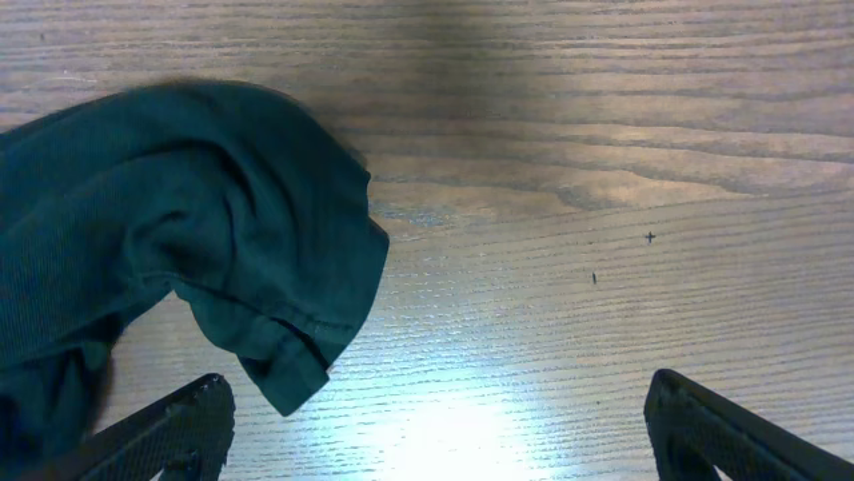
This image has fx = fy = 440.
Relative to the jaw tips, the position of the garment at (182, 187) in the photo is higher.
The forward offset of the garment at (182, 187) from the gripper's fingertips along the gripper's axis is 10.7 centimetres.
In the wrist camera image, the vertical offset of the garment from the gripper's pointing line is 1.1 centimetres up.
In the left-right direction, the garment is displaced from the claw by 10.7 centimetres left.
